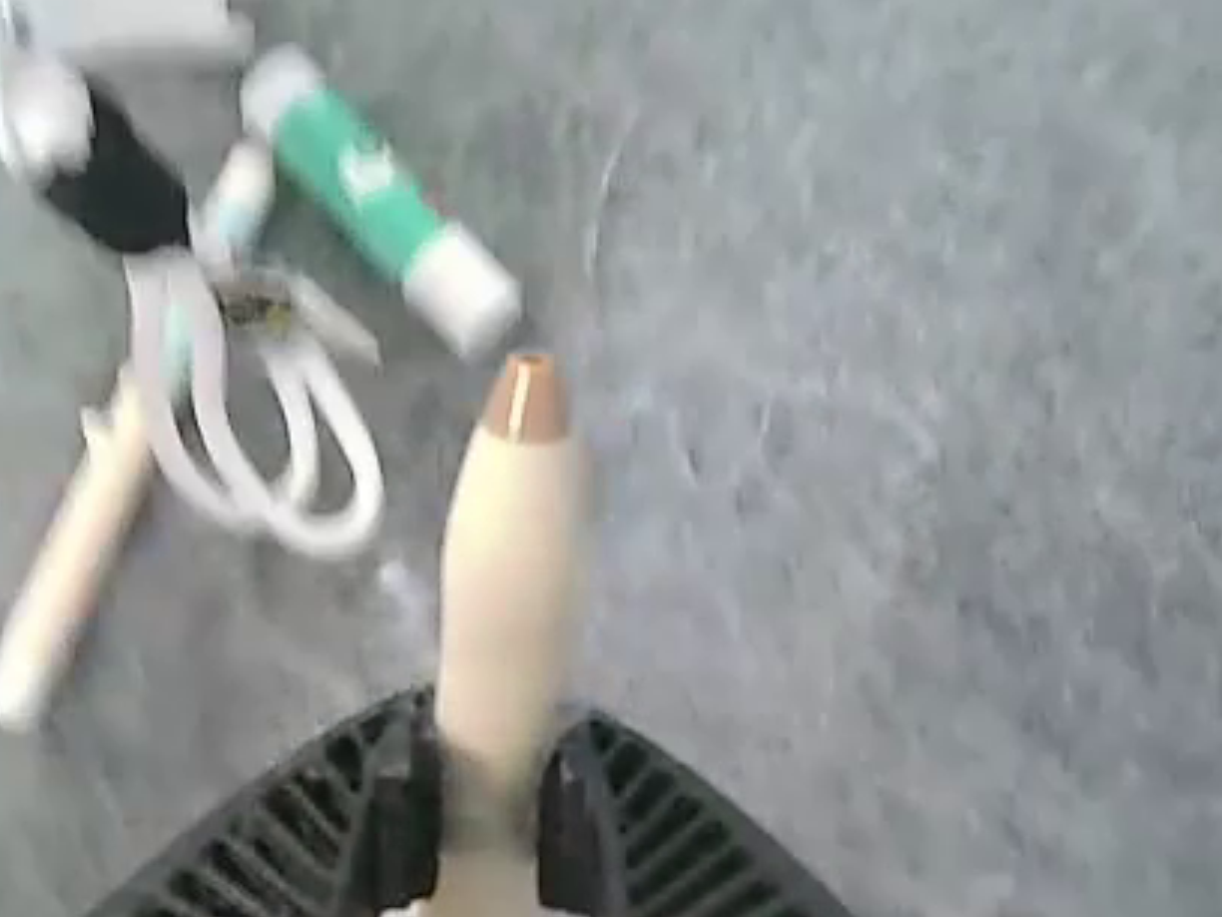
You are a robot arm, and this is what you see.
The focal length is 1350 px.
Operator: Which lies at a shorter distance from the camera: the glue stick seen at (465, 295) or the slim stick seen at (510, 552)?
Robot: The slim stick
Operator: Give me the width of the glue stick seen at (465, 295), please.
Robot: 2.1 centimetres
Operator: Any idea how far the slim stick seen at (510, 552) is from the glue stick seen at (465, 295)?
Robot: 21.5 centimetres
